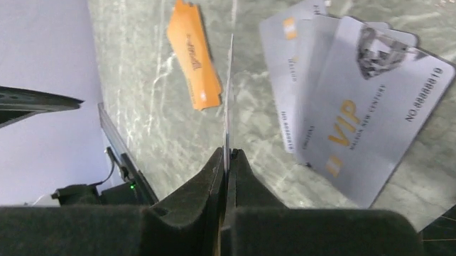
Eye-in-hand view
When the orange-gold credit card at pixel (185, 27) is pulled away from the silvery VIP card at pixel (383, 82), which side of the orange-gold credit card at pixel (185, 27) goes first, right or left?
left
Suppose someone exchanges the positions of the orange-gold credit card at pixel (185, 27) and the silvery VIP card at pixel (383, 82); where would the silvery VIP card at pixel (383, 82) sit relative to the orange-gold credit card at pixel (185, 27) in the photo, right or left?
left
A rope from the camera is just long enough to reach the orange-gold credit card at pixel (185, 27). Would it reach the silvery VIP card at pixel (383, 82) too?
yes
If the silvery VIP card at pixel (383, 82) and the orange-gold credit card at pixel (185, 27) were towed in a line straight toward the camera, would the silvery VIP card at pixel (383, 82) be in front?
yes
